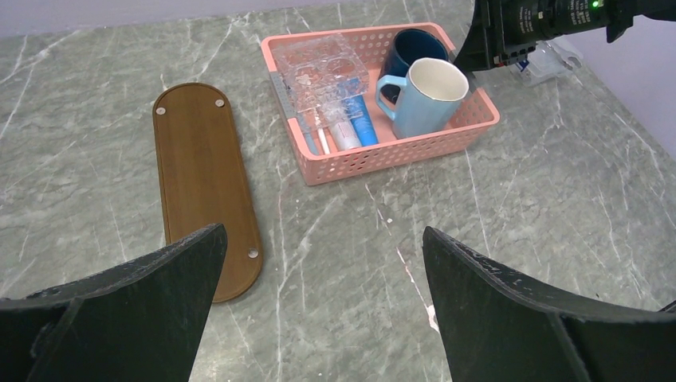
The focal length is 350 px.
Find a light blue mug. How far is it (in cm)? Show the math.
Pixel: (435, 85)
Edge pixels: (387, 115), (465, 77)
Apparent size = sqrt((465 - 387)**2 + (115 - 77)**2) = 87 px
True size ~ 11.6 cm
Distance = focal length * true size / apparent size = 350 * 11.6 / 87 = 46.7 cm
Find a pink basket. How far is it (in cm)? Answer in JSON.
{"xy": [341, 165], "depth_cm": 44.1}
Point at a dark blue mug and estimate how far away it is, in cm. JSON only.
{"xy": [416, 45], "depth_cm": 53.7}
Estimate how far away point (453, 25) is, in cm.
70.7
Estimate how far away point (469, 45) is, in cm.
47.3
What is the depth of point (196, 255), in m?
0.119
